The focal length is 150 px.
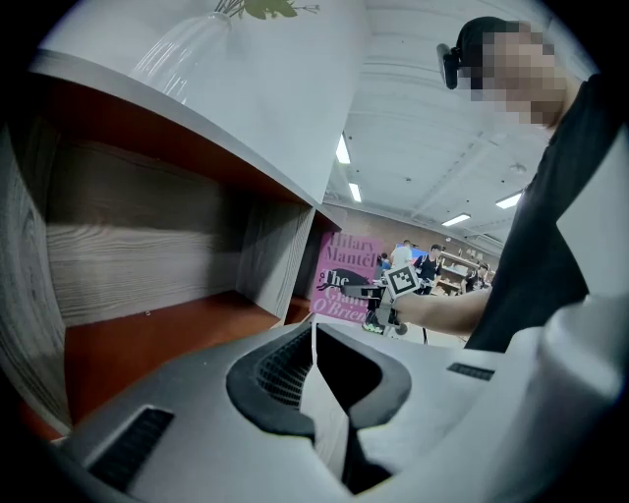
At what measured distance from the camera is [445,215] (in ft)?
10.578

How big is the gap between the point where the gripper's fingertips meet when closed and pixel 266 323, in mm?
153

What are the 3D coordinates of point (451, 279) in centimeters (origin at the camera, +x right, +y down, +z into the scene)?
(409.7, 84.6, 349.1)

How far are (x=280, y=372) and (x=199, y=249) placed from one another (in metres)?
0.218

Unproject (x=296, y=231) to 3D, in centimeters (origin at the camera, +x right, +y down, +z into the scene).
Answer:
(-2.9, -3.2, 23.1)

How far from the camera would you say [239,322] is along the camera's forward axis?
0.199 meters

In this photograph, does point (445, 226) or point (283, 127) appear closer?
point (283, 127)

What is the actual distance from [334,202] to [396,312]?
4.360 m

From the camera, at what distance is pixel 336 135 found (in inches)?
19.59

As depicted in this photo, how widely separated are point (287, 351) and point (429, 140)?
8.182 feet

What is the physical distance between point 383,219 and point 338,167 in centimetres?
210.7

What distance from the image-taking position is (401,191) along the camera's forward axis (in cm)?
311.6

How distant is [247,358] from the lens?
0.060 meters

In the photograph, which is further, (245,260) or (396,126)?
(396,126)

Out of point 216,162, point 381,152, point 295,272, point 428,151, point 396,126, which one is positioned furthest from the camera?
point 381,152

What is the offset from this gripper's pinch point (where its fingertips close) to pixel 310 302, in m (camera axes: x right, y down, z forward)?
(-0.024, 0.114, 0.363)

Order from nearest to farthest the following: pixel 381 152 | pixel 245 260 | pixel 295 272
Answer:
pixel 295 272
pixel 245 260
pixel 381 152

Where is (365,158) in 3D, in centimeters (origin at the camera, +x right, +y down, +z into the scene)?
(92.8, -172.2, 241.4)

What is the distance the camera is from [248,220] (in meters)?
0.271

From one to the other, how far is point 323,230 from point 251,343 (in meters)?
0.420

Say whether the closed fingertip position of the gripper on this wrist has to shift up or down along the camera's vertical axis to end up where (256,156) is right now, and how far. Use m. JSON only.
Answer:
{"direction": "up", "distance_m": 0.128}

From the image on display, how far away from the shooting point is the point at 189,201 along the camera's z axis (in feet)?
0.538

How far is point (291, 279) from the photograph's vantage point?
0.237 m

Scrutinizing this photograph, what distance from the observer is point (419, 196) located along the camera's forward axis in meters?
3.019

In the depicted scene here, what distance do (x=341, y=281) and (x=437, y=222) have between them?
16.348 ft

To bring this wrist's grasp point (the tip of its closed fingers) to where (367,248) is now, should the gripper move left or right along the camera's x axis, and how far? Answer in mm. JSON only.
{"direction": "right", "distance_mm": 138}
